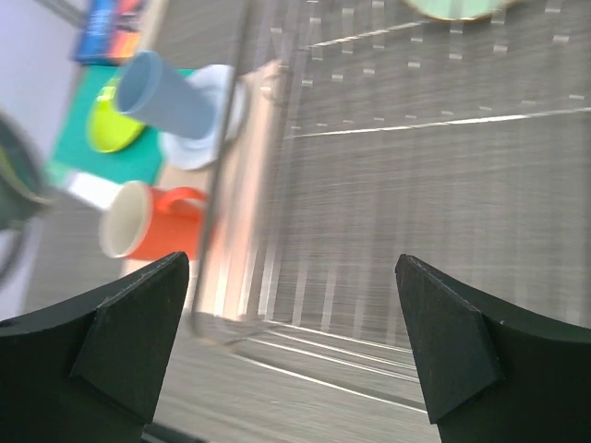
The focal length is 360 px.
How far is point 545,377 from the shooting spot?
60 mm

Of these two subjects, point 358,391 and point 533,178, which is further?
point 358,391

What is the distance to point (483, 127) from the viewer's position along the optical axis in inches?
12.40

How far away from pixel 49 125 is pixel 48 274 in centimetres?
30.7

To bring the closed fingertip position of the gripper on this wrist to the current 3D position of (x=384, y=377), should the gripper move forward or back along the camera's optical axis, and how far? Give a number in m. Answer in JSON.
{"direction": "forward", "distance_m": 0.162}

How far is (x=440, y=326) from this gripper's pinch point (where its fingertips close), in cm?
6.4

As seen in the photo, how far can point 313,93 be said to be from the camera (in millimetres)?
416

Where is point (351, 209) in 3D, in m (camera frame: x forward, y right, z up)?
(0.361, 0.054, 0.012)

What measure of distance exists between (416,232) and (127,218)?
0.310 meters

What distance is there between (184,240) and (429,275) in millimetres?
321

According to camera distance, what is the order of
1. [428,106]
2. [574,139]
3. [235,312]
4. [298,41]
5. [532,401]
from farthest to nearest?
[298,41], [235,312], [428,106], [574,139], [532,401]

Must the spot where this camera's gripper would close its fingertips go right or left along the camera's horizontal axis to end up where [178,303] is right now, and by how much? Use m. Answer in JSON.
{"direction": "left", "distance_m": 0.043}

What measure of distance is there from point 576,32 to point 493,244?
0.187m

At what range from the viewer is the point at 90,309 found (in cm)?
8.5

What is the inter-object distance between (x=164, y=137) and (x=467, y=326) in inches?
19.42

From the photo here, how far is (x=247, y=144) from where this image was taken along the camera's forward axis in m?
0.433

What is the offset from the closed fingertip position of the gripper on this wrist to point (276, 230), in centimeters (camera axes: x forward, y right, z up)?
(25.0, -2.0, 0.8)

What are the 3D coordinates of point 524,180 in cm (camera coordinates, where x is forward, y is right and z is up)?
(29.0, 18.4, 3.3)

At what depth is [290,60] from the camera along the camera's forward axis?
44.5 cm

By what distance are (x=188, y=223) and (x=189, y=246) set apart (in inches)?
1.09

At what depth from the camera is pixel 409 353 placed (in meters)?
0.305

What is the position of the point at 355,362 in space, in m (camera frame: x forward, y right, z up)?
(0.326, 0.053, -0.128)

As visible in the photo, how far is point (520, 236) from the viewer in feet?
0.929

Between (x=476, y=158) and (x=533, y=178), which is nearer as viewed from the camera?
(x=533, y=178)

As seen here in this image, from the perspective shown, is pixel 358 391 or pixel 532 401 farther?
pixel 358 391

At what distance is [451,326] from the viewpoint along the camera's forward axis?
9.7 centimetres

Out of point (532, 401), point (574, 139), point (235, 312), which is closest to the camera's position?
point (532, 401)
